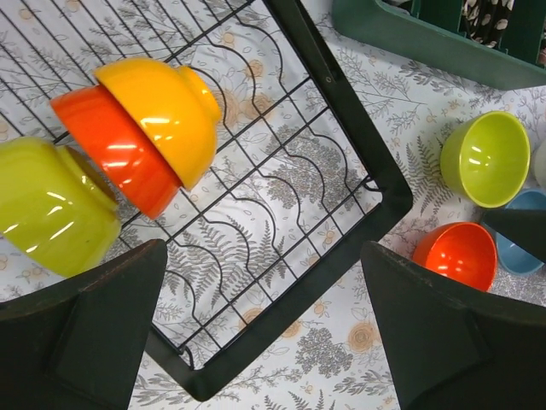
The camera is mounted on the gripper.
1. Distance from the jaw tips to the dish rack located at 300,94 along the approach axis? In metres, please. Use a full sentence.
Ignoring sideways offset, the dish rack located at 300,94 is ahead of the fingertips along the approach axis by 0.246 metres.
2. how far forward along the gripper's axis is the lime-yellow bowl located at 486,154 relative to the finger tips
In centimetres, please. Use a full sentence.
In the pointing direction, the distance still to close between the jaws and the lime-yellow bowl located at 486,154 is 24.2 centimetres.
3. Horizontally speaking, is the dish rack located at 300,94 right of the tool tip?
yes
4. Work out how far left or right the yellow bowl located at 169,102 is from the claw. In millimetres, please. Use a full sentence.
Measured sideways from the fingers, the position of the yellow bowl located at 169,102 is 63 millimetres left.
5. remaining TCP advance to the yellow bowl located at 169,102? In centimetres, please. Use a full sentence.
Only counting the approach direction, the yellow bowl located at 169,102 is forward of the fingertip plane by 11.2 centimetres.
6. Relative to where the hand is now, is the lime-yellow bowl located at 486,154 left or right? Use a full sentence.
Aligning the TCP with the lime-yellow bowl located at 486,154 requires a shift to the right.
